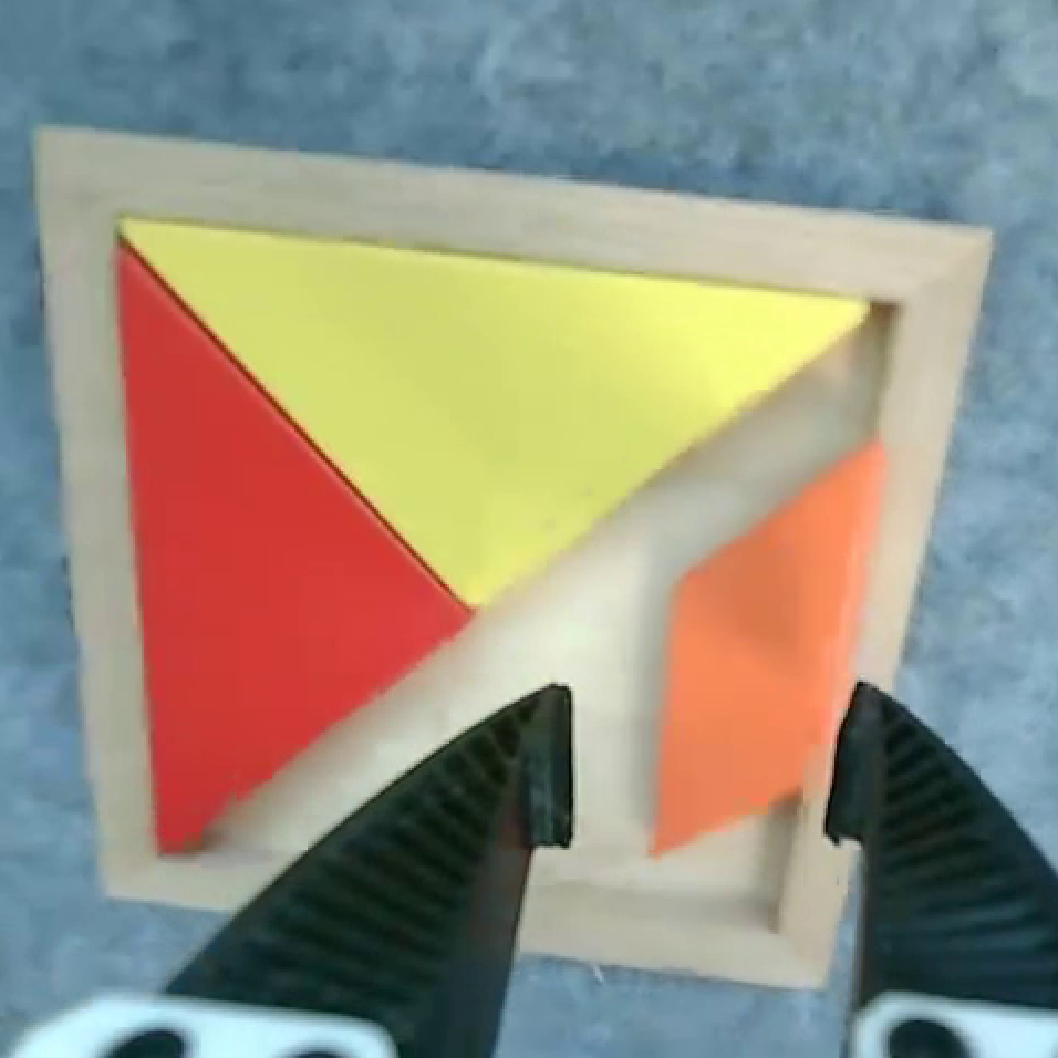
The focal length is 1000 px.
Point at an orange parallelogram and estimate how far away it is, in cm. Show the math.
Position in the image: (771, 654)
Opposite edges: (666, 631), (856, 661)
Size in pixels = √((856 - 666)² + (661 - 631)²) = 192 px
Physical size ≈ 2.8 cm
Depth = focal length · physical size / size in pixels = 1000 · 2.8 / 192 = 14.6 cm
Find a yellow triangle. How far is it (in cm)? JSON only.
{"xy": [496, 399], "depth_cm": 13.2}
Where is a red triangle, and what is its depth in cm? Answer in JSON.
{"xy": [251, 596], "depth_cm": 14.3}
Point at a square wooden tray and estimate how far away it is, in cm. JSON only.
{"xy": [514, 209], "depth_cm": 12.6}
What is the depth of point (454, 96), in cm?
12.9
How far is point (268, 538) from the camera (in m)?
0.140
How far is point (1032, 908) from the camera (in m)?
0.087
